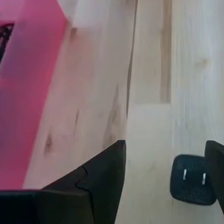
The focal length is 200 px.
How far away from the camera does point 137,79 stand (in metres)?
0.232

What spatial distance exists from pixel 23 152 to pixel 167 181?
0.475ft

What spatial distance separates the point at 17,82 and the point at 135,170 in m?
0.140

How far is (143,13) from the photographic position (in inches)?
10.57

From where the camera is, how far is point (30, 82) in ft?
0.741

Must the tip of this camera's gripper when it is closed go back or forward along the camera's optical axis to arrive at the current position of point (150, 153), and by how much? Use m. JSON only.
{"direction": "forward", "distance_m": 0.088}

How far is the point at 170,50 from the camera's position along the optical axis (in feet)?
0.766

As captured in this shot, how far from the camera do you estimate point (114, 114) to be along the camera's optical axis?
22.4 centimetres

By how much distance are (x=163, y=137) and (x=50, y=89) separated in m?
0.149

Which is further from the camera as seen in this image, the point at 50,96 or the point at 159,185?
the point at 50,96

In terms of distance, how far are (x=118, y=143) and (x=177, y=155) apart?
101 millimetres

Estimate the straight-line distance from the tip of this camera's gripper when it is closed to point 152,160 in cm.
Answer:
9.0

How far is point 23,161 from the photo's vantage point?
0.219 meters

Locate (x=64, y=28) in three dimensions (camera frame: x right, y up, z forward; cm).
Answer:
(-6.4, 11.6, 29.4)

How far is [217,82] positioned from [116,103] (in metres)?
0.112

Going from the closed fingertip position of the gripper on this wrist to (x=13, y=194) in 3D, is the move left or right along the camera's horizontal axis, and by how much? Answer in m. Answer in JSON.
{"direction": "left", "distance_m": 0.046}

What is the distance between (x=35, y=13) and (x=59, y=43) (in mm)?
51

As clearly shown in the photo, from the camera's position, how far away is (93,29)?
11.28 inches

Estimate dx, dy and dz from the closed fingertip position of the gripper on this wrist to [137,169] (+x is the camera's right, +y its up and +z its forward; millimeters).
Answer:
(-5, -35, 87)

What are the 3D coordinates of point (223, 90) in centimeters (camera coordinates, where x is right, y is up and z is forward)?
(11.5, 2.3, 19.3)

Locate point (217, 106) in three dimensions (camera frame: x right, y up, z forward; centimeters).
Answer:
(10.7, 0.5, 18.8)

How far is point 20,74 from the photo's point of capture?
21.3cm

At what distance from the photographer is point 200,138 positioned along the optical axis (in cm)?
18.3
